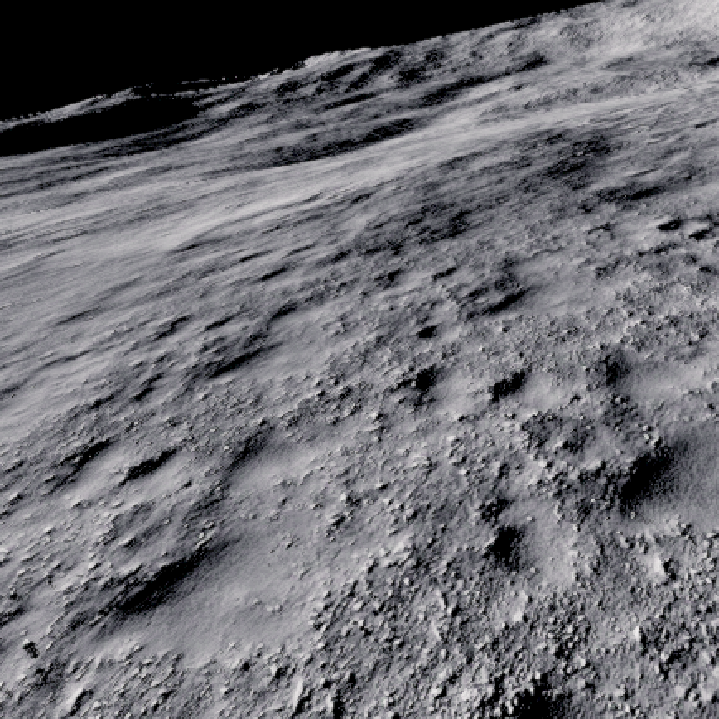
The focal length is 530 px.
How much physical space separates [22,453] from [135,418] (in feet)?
4.57

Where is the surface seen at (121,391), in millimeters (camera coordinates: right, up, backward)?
(-3427, -502, -8098)

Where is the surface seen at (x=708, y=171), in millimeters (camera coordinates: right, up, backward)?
(8012, 4294, -11785)

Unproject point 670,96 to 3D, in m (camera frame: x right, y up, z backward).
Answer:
(16.89, 14.16, -28.36)

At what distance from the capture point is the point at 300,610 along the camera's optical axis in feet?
12.5

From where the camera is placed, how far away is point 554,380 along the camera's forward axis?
18.7ft

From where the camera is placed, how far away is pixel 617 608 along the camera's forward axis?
3203mm

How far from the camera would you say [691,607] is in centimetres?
308

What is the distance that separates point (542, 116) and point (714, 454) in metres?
34.9

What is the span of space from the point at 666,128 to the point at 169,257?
54.8 ft

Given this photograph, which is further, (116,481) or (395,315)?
(395,315)

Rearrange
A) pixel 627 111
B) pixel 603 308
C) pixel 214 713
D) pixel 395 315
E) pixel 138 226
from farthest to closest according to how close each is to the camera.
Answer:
pixel 627 111
pixel 138 226
pixel 395 315
pixel 603 308
pixel 214 713

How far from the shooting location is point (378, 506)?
4590mm

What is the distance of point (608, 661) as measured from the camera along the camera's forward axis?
293 centimetres

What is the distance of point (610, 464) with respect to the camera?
4342 millimetres

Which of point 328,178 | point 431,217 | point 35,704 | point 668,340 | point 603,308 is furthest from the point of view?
point 328,178

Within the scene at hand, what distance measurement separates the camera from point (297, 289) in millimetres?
10569

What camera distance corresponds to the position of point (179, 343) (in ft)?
30.6

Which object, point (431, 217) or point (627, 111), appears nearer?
point (431, 217)

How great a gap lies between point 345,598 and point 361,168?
22698 mm

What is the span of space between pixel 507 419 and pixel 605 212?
7353mm

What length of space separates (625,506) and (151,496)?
4.52m

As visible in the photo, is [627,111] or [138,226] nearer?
[138,226]
